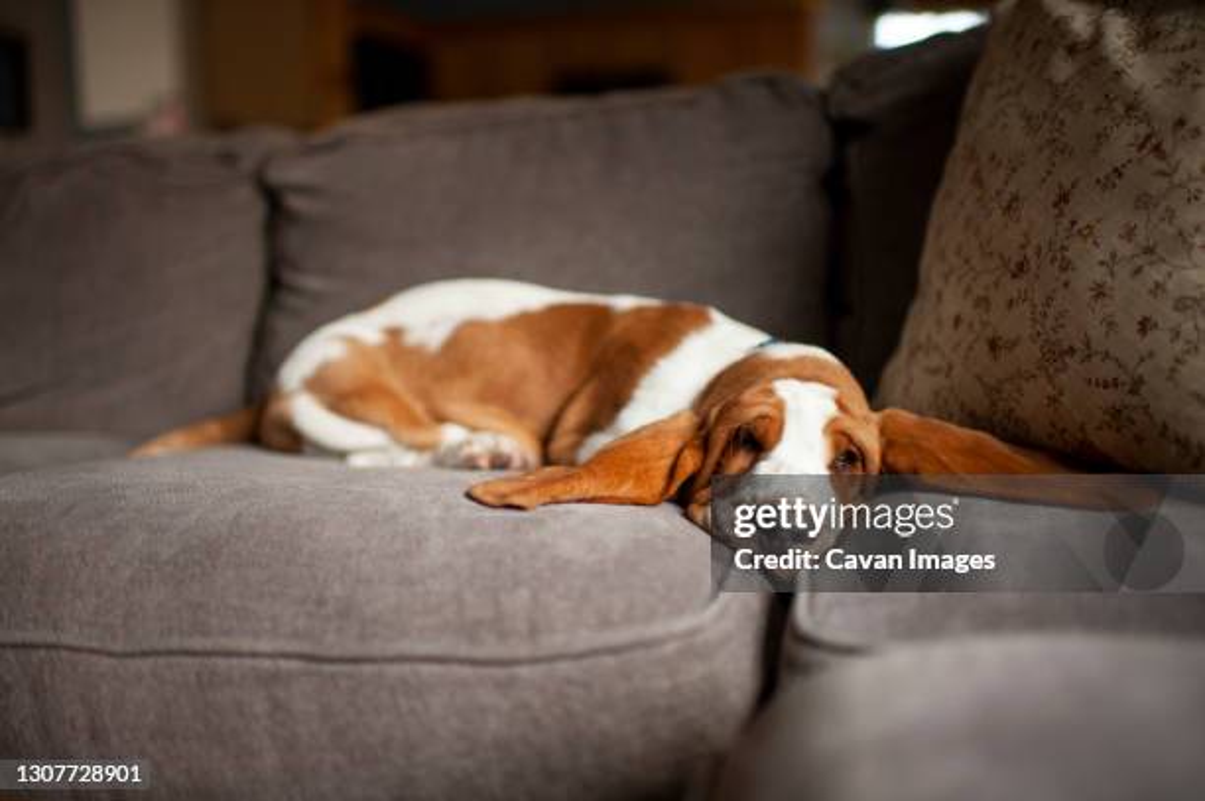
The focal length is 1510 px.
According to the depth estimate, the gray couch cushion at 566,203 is 1.7 m from the camera.
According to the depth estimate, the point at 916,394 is 1.4 m from the camera.
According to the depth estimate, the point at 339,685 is 1.1 m from the camera.
